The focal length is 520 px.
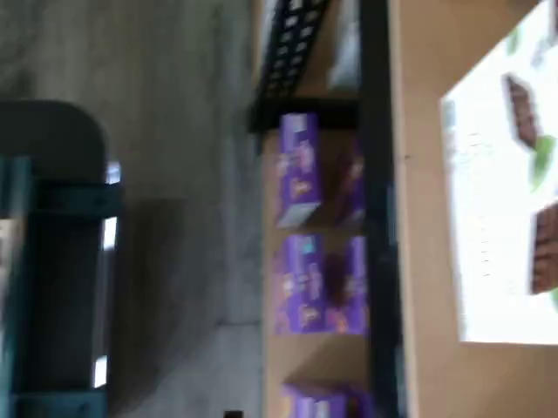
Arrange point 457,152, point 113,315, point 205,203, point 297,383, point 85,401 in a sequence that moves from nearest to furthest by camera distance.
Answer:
point 457,152 → point 85,401 → point 297,383 → point 113,315 → point 205,203

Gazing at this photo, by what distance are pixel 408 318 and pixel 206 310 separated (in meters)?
0.735

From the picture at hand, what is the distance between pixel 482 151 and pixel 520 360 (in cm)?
12.0

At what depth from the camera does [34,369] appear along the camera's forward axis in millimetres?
614

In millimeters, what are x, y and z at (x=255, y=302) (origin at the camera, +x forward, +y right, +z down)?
(1002, -58, 161)

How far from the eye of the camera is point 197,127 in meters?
1.059

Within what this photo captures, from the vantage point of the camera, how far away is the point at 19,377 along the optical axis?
585mm

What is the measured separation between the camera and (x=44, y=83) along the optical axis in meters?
1.035

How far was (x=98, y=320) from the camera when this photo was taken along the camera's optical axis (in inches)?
25.29

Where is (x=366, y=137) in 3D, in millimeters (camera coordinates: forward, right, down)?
(364, 56, -56)

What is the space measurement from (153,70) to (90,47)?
132 mm

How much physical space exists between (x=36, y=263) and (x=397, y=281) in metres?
0.491

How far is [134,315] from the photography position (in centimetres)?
96.2

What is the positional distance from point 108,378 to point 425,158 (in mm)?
778

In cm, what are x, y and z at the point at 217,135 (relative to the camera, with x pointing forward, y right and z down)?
(106.2, -13.9, -16.8)

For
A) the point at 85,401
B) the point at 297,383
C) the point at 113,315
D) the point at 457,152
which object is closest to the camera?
the point at 457,152

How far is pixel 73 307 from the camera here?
636 millimetres

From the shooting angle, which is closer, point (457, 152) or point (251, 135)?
point (457, 152)

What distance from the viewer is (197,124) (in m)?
1.061

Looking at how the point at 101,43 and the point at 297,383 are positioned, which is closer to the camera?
the point at 297,383

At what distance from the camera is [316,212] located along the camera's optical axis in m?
0.979

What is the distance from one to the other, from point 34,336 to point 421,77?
532mm

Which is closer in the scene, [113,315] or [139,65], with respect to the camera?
[113,315]
